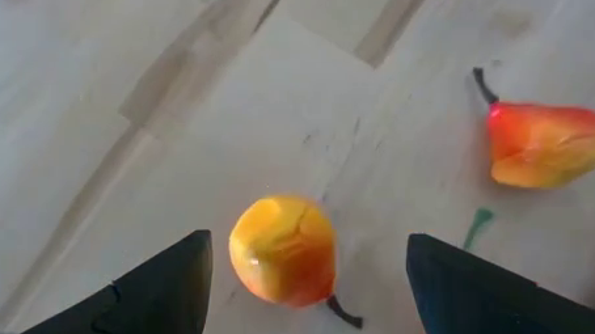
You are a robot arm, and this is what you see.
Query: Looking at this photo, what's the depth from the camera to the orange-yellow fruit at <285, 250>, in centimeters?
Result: 11.5
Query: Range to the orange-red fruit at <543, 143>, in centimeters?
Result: 12.4
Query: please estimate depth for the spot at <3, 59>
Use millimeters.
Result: 145
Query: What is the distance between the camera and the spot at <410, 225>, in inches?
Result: 5.6
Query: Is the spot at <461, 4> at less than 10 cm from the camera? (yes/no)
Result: No
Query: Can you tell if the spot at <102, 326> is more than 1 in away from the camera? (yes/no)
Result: Yes
